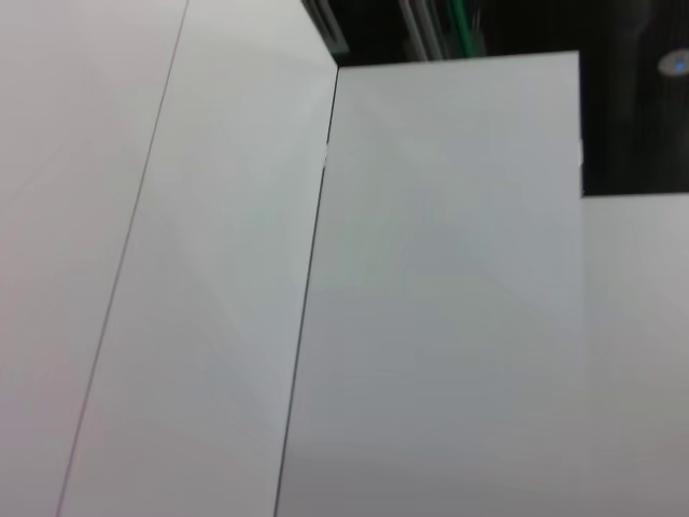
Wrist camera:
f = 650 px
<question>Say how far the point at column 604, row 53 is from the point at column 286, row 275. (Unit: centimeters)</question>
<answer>202.6</answer>
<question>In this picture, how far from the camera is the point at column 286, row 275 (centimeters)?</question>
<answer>95.7</answer>
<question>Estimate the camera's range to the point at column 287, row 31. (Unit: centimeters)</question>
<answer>99.1</answer>
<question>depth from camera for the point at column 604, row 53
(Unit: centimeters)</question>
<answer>247.8</answer>
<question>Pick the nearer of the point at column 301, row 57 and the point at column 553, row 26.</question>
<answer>point at column 301, row 57</answer>
